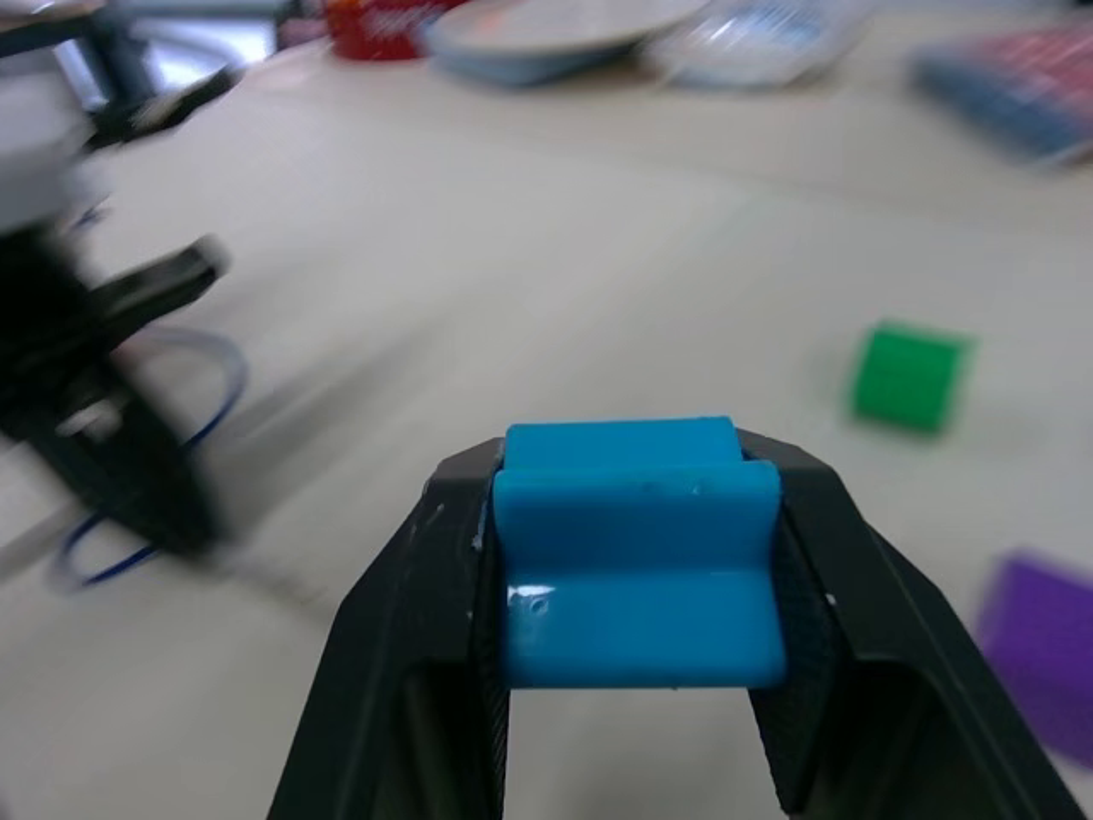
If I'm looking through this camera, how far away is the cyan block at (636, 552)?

approx. 7.2 centimetres

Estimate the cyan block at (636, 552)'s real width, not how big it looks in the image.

approx. 2.9 centimetres

